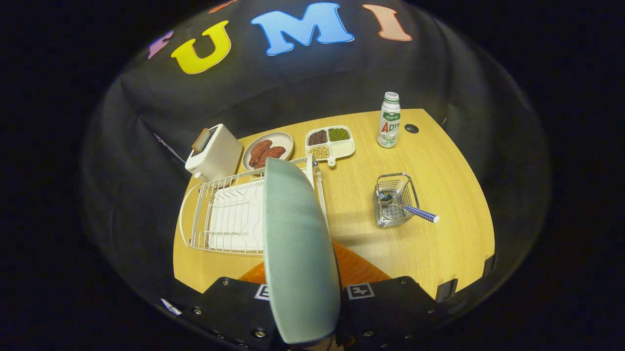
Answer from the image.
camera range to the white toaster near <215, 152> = 17.1 inches
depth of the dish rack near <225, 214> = 17.2 inches
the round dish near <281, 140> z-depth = 22.8 inches
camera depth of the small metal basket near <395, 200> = 13.6 inches
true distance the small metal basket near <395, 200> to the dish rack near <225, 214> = 19.3 inches
